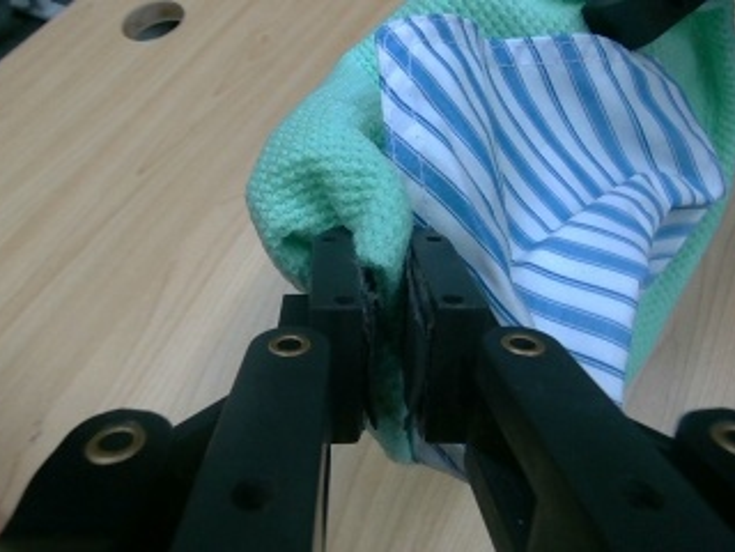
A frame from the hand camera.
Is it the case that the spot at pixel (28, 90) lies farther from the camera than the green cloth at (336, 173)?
Yes

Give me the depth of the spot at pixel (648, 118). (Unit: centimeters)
13.0 centimeters

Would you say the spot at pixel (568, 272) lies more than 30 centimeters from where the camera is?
No

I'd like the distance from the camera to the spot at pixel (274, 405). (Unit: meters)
0.061 meters

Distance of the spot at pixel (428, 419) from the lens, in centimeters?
8.2 centimeters

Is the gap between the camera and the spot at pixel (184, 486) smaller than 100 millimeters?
Yes

